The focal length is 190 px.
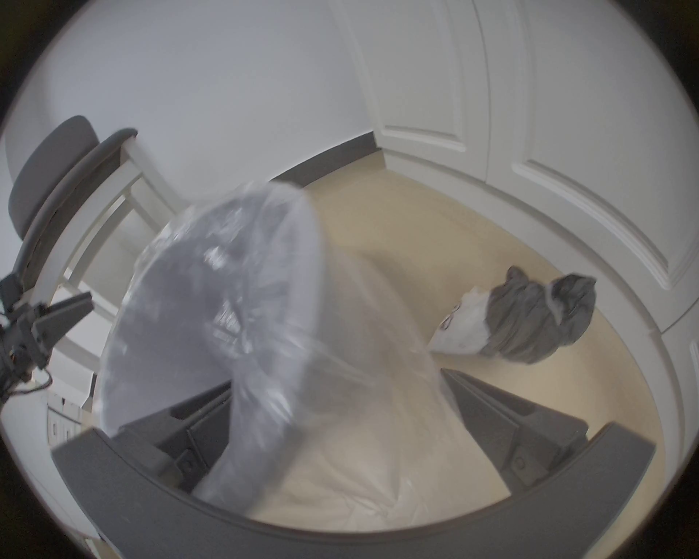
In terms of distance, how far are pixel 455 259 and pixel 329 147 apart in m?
0.650

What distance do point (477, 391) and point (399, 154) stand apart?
23.80 inches

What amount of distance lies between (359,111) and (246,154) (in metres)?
0.461

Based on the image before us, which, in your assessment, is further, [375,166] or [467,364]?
[375,166]

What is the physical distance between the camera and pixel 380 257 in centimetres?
37.2

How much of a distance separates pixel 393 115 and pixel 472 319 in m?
0.499

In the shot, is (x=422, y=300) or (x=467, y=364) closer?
(x=467, y=364)

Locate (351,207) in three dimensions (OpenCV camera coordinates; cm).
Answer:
(0.5, -20.5, 51.1)

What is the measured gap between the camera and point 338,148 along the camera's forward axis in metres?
0.664

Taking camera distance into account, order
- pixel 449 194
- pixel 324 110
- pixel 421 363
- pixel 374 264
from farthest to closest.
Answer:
pixel 324 110 > pixel 449 194 > pixel 374 264 > pixel 421 363

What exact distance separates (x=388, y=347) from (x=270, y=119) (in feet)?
2.509

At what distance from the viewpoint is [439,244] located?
346 millimetres

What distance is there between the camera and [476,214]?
1.178ft

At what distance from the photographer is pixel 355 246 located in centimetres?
41.1

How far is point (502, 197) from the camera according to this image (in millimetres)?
272

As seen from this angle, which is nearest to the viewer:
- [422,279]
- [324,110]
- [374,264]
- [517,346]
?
[517,346]

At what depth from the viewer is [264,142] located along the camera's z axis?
54.3 centimetres

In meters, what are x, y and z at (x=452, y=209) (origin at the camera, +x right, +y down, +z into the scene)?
(0.239, -0.163, 0.389)

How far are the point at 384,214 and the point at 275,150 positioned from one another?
0.493m

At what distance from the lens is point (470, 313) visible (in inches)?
7.75

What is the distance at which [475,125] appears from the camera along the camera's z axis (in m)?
0.222

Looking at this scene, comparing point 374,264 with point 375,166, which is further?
point 375,166

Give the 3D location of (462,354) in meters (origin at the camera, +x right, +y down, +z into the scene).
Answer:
(0.156, 0.102, 0.227)
